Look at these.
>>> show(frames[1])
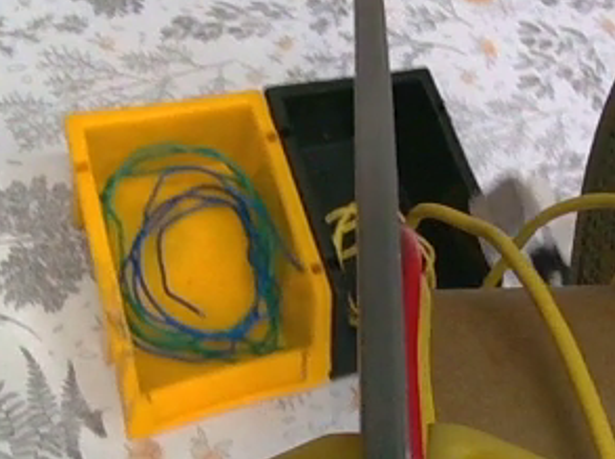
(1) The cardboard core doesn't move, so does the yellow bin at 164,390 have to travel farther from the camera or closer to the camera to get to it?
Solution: Closer.
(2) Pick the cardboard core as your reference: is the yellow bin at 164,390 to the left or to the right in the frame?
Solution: Left.
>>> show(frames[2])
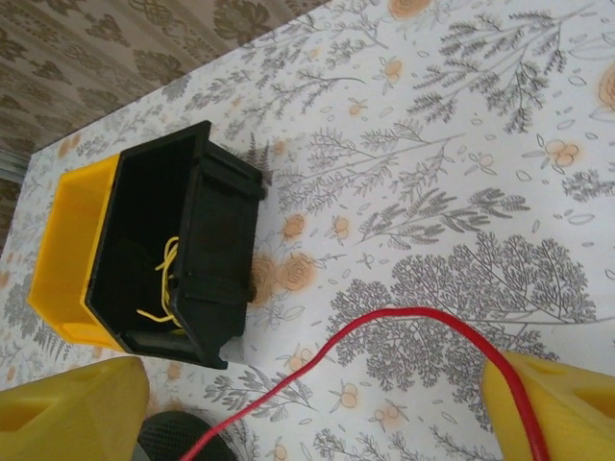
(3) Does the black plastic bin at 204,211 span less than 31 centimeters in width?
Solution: Yep.
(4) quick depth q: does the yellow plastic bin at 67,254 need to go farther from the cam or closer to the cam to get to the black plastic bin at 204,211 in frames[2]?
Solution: Closer.
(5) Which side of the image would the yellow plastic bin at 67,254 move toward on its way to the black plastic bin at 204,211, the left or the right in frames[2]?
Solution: Right.
